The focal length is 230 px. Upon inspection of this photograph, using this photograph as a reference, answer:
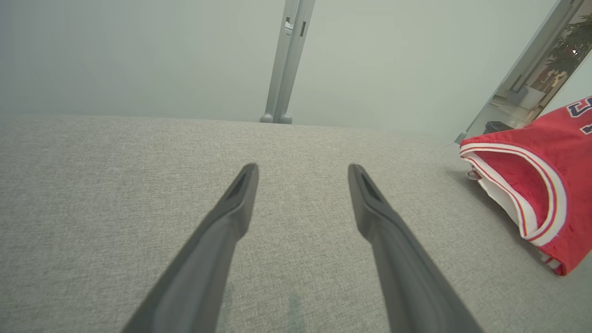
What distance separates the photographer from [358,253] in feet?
0.642

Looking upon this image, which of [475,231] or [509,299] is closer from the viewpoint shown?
[509,299]

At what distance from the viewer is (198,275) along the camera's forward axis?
0.059 m

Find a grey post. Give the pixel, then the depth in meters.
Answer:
(286, 60), 0.606 meters

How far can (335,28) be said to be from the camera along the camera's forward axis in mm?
599

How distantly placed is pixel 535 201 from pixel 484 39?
2.602 feet

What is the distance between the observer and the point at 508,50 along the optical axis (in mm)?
854

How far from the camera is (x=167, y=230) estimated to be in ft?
0.553

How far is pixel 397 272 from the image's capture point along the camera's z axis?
0.061 metres

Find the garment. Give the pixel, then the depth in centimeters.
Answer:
[532,185], 29.6 centimeters

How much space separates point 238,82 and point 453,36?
2.385 ft

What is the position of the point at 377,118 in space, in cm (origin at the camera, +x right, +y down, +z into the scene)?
(30.8, -15.4, 85.1)

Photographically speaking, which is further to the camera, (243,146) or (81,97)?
(81,97)

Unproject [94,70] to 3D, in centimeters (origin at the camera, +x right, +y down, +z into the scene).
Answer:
(-43.3, -19.2, 46.4)

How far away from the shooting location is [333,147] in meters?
0.347

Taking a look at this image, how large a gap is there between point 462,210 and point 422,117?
2.447ft

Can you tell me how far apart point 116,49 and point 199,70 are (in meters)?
0.166

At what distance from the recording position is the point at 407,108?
0.870 meters

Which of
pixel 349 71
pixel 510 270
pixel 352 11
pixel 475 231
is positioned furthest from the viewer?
pixel 349 71
